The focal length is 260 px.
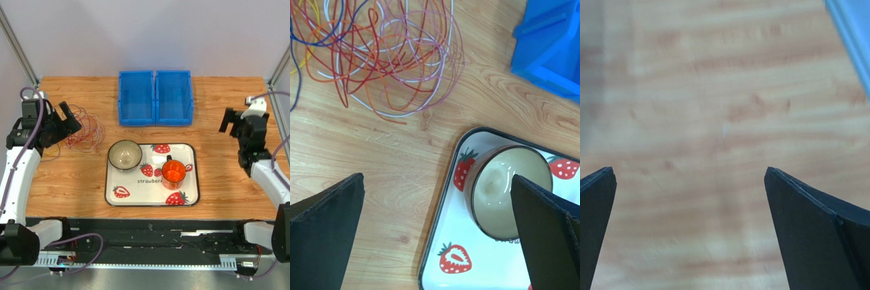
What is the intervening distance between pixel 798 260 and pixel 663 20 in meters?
0.358

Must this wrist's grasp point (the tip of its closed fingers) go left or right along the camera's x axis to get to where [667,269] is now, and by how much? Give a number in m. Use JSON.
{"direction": "left", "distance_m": 0.035}

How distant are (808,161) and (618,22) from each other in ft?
1.036

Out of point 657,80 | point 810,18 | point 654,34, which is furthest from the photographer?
point 810,18

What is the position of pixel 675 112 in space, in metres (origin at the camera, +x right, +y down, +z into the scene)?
(-0.061, -0.039, 0.310)

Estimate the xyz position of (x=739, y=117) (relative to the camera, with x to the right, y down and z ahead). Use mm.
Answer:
(16, -33, 314)

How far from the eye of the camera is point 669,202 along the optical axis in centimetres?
27.0

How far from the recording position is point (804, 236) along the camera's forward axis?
0.336 feet

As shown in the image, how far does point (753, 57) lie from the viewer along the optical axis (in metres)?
0.349

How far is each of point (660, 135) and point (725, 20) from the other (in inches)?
7.73

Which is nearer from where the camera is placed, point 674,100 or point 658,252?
point 658,252

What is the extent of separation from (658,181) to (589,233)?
0.173 metres

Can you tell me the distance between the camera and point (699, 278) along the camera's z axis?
24.7 centimetres

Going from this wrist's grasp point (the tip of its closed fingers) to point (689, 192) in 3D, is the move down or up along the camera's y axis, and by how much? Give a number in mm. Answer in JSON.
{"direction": "down", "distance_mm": 34}

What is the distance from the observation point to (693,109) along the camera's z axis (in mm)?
313

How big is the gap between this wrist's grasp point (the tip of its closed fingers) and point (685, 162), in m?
0.142

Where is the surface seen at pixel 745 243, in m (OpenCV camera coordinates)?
(0.019, 0.097, 0.263)

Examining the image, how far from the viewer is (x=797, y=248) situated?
11.0cm

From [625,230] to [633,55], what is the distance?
0.224m

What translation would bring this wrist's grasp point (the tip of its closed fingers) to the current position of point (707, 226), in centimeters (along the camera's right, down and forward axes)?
(0.2, 6.7, 11.7)

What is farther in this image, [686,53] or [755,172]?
[686,53]

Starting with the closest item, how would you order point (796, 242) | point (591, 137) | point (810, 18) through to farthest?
point (796, 242) → point (591, 137) → point (810, 18)

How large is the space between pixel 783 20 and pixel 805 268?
0.355 meters

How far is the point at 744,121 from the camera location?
12.30 inches

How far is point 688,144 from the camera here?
11.65 inches

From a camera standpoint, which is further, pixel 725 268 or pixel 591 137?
pixel 591 137

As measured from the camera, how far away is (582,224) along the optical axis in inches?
3.87
